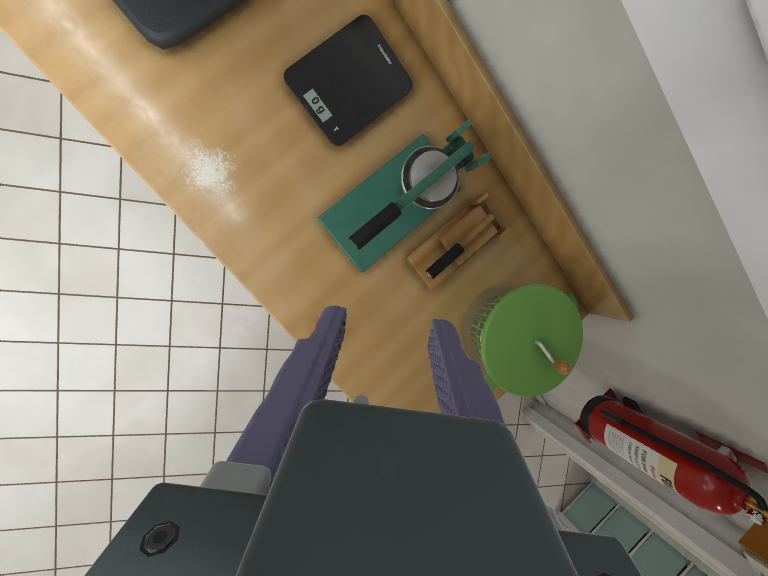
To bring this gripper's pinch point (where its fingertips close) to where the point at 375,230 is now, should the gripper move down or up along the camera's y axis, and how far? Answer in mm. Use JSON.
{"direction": "up", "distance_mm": 110}

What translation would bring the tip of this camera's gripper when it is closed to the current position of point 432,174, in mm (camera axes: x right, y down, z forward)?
(79, -209, 377)

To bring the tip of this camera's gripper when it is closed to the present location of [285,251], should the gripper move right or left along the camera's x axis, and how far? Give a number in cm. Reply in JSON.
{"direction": "left", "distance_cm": 20.7}

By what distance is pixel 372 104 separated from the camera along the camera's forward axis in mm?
673

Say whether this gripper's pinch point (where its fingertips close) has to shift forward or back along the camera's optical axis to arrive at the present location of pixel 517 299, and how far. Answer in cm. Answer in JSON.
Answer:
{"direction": "forward", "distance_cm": 49.5}

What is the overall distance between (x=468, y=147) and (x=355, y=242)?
0.856 ft

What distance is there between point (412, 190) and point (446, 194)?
7.2 cm

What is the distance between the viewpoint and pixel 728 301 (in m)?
0.560

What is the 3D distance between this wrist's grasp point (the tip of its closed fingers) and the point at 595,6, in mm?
539

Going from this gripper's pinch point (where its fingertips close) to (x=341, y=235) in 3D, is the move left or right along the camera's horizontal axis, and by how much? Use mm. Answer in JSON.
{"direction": "left", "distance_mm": 92}

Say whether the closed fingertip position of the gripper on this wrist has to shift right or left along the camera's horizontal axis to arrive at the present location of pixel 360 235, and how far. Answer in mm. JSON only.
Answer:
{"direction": "left", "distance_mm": 38}

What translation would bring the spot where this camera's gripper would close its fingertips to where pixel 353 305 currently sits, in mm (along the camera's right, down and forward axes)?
(-70, 19, 562)

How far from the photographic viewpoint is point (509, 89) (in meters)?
0.622

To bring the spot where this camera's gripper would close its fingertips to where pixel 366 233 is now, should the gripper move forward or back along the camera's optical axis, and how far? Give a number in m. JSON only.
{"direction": "forward", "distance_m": 0.340}

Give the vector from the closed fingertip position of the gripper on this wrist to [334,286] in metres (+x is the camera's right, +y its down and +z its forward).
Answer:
(-0.110, -0.024, 0.547)

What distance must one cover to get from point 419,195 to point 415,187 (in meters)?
0.015

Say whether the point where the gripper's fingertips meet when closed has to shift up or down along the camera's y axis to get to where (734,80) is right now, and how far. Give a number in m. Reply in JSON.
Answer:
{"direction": "up", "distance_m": 0.102}

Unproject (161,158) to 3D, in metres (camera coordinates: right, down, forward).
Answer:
(-0.416, -0.242, 0.613)

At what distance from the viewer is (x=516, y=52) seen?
55.9 cm

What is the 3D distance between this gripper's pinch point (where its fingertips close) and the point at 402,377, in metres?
0.639
